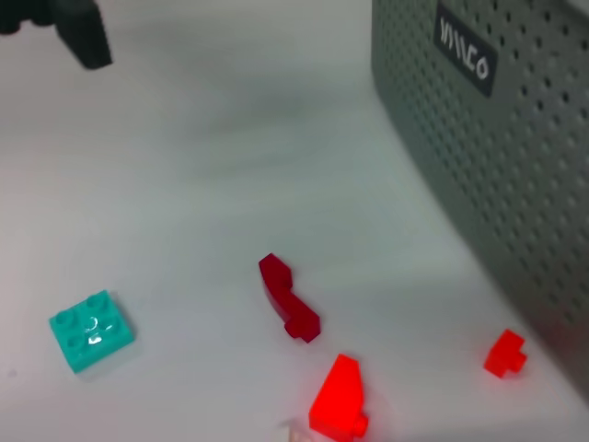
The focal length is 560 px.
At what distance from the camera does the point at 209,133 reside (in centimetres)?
38.2

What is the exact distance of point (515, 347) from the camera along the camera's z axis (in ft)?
0.810

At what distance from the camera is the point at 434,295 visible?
0.283 m

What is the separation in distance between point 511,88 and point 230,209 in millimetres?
173

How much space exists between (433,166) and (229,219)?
0.120m

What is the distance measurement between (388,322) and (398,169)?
0.364 feet

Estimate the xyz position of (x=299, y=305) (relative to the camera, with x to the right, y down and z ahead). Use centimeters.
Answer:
(0.0, 3.9, 26.8)

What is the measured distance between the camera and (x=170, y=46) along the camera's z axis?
1.510 ft

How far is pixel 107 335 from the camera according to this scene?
0.876ft

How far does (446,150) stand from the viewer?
287 mm

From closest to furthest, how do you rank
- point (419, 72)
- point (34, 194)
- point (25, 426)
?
point (25, 426)
point (419, 72)
point (34, 194)

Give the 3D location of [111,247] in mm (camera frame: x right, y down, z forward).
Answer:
(-107, 13, 318)

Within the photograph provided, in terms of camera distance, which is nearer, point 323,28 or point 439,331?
point 439,331

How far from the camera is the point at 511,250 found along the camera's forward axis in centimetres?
25.2

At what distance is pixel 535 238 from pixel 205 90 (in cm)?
27.0

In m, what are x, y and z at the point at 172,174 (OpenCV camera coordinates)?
(-0.081, -0.032, 0.356)

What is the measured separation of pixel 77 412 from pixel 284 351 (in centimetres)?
9.6

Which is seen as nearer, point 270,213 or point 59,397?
point 59,397

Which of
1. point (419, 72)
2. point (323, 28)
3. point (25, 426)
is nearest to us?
point (25, 426)

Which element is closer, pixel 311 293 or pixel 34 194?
pixel 311 293

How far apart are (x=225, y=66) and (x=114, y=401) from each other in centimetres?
27.2

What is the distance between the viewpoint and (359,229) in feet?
1.033

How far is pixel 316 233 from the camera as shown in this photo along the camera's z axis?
0.315 meters
